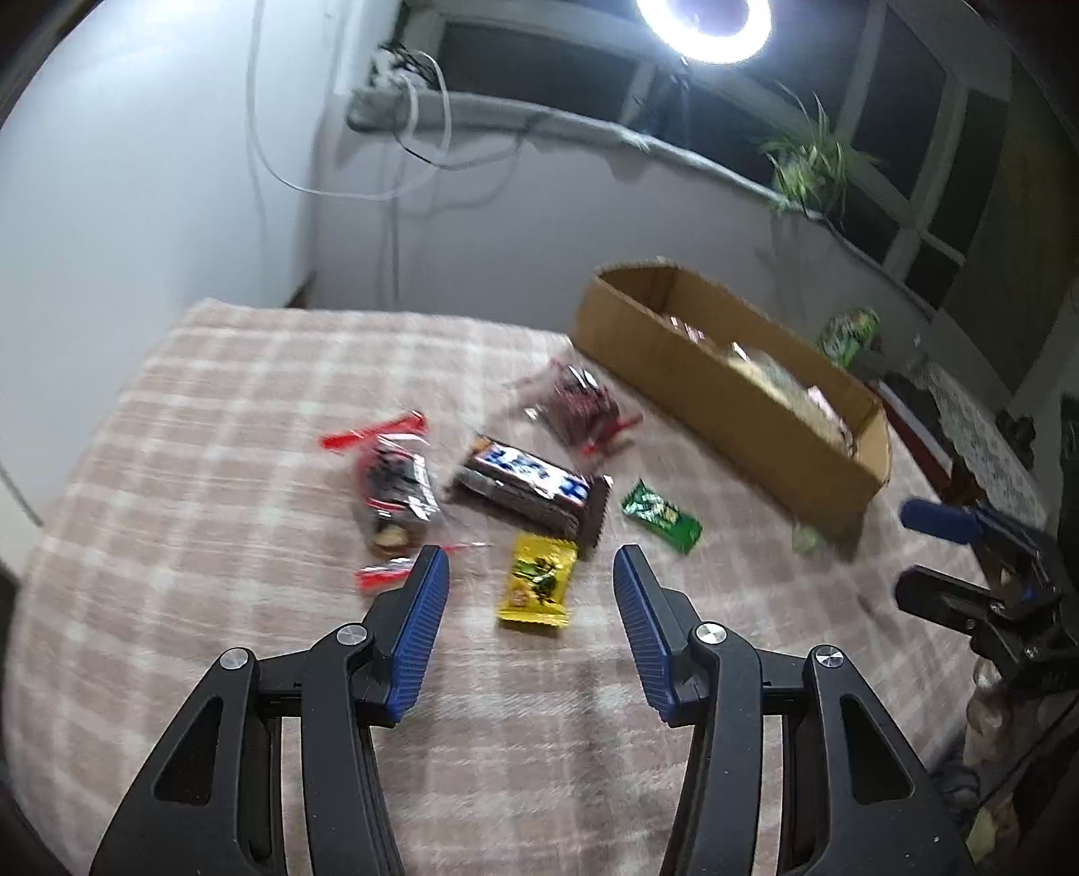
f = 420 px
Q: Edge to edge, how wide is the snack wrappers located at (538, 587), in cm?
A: A grasp on the snack wrappers located at (538, 587) requires a jaw opening of about 2.5 cm.
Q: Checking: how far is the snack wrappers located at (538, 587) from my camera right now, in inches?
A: The z-distance from the camera to the snack wrappers located at (538, 587) is 6.3 in.
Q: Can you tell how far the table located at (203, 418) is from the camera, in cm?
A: From where the picture was taken, the table located at (203, 418) is about 18.3 cm away.
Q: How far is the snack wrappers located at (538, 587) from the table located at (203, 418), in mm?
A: The 3D distance between the snack wrappers located at (538, 587) and the table located at (203, 418) comes to 206 mm.
